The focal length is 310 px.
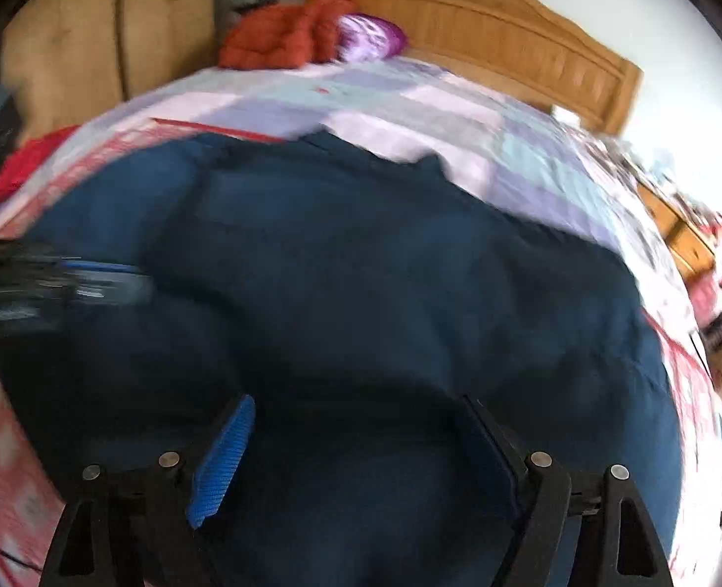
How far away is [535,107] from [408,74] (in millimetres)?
739

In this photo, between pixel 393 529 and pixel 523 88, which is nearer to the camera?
pixel 393 529

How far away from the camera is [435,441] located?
0.107m

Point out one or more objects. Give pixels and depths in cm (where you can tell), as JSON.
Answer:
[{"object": "shiny purple cushion", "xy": [373, 39]}, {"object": "rust-red cloth", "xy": [279, 36]}, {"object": "large garment", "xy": [393, 303]}, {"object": "bed cover", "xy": [418, 111], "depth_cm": 65.9}, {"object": "headboard", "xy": [531, 56]}]

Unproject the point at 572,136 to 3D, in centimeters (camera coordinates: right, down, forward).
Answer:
(93.6, -71.9, 97.6)

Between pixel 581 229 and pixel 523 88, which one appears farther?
pixel 523 88

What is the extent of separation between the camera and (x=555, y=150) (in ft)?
2.320

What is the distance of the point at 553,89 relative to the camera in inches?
42.33

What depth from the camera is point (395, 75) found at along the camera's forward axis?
0.988 meters

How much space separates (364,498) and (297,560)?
35 millimetres

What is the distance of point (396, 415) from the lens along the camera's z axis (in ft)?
0.369

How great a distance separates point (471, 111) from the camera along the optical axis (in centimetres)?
77.1

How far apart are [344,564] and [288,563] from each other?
20 millimetres

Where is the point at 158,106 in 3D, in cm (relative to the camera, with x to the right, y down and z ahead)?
(-59.4, -57.4, 62.6)

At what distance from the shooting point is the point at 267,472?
3.68 inches

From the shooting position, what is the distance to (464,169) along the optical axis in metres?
0.455

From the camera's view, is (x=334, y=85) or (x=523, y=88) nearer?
(x=334, y=85)

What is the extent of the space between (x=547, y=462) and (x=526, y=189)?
51.0 centimetres
